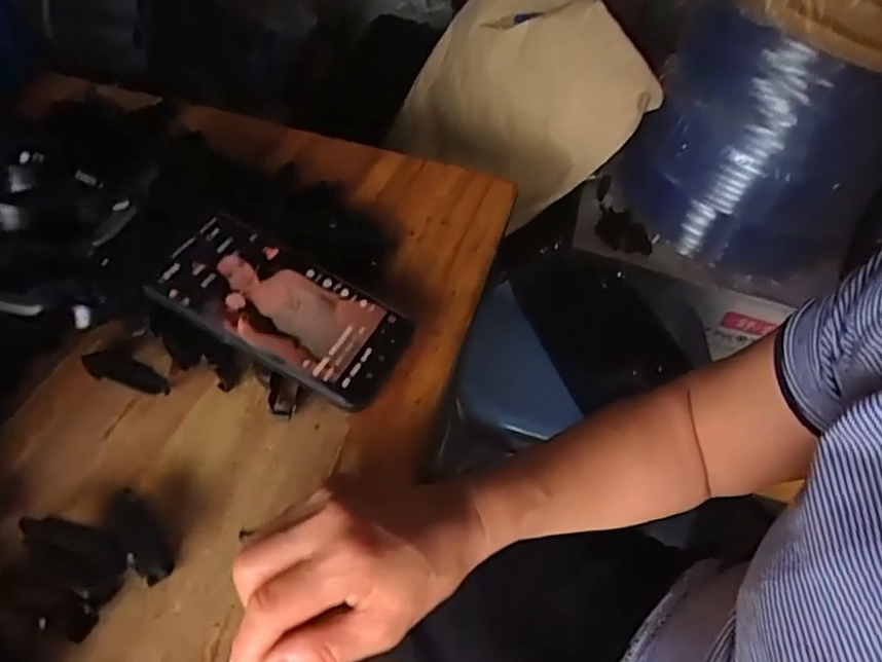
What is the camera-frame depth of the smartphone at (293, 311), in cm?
40.7
